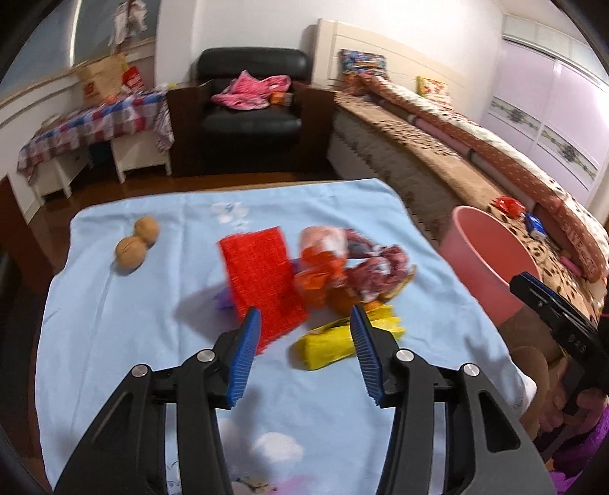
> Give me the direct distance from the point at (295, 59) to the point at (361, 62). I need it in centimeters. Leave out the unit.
49.3
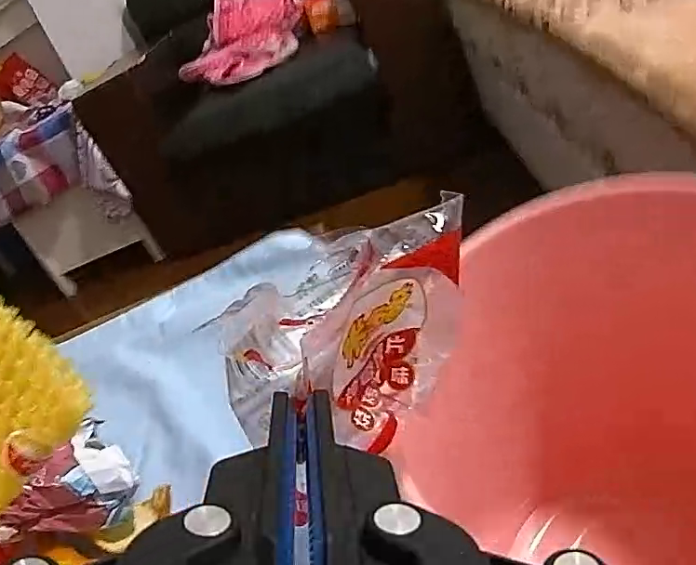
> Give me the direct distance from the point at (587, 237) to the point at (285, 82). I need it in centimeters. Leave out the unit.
112.8
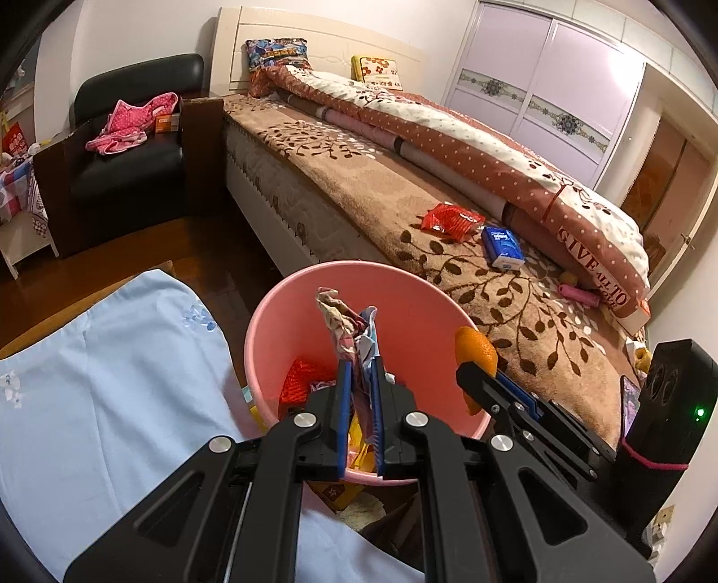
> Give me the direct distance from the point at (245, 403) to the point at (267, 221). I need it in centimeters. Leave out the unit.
70.6
